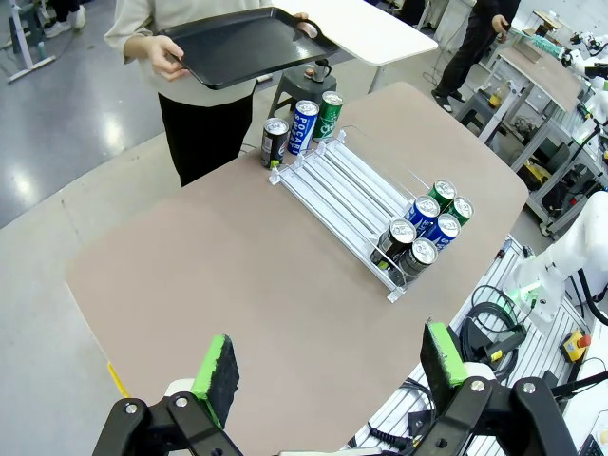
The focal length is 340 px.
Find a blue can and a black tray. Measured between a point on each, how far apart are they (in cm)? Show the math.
Blue can: pixel (425, 209), depth ≈ 62.2 cm
Black tray: pixel (235, 47), depth ≈ 72.3 cm
Offset across the image ≈ 55.3 cm
Depth offset = 72.3 - 62.2 = 10.1 cm
Distance = √(offset across the image² + depth offset²) = √(55.3² + 10.1²) = 56.2 cm
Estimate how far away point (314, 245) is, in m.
0.699
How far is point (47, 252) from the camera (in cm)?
140.7
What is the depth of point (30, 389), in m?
1.066
